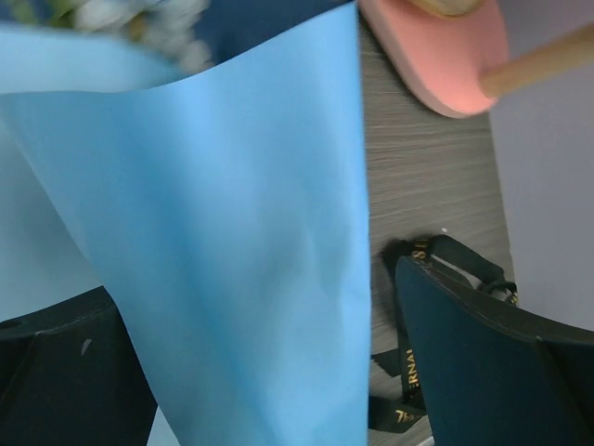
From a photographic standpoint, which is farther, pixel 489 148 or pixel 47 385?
pixel 489 148

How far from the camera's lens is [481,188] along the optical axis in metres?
0.42

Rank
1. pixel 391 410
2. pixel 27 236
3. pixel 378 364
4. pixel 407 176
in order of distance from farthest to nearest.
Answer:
1. pixel 407 176
2. pixel 378 364
3. pixel 391 410
4. pixel 27 236

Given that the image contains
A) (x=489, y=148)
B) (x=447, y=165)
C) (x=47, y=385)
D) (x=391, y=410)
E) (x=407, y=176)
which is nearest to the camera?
(x=47, y=385)

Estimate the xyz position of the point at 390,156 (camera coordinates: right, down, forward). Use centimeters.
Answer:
(8.9, -6.3, 35.0)

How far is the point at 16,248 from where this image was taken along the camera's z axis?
0.668ft

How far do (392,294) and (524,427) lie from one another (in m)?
0.27

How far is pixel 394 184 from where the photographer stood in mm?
351

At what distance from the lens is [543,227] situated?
0.45 m

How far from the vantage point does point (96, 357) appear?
0.08m

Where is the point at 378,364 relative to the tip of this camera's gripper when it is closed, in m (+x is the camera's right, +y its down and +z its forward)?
(0.074, 0.110, 0.176)

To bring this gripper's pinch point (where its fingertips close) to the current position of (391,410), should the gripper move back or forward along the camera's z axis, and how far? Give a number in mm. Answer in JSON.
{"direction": "forward", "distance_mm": 150}

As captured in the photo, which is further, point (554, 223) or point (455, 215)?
point (554, 223)

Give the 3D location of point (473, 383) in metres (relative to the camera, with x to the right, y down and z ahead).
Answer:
(0.042, 0.039, 0.087)

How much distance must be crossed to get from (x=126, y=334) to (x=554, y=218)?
493 mm

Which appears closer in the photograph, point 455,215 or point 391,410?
point 391,410

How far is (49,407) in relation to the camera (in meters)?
0.07

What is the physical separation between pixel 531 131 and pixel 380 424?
15.03 inches

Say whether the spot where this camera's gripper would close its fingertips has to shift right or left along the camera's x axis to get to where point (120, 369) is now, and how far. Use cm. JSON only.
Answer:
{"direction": "left", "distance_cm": 4.4}

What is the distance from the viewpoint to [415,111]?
371 mm

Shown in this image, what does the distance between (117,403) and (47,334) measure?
3.6cm

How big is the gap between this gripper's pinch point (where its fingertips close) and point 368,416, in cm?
21.9

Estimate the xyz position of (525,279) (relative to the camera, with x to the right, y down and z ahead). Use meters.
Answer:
(0.291, 0.073, 0.461)

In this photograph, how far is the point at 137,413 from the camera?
10.5 cm

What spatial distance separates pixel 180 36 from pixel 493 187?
377 mm

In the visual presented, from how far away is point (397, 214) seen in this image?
0.35m

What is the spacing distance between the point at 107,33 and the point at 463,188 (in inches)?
14.17
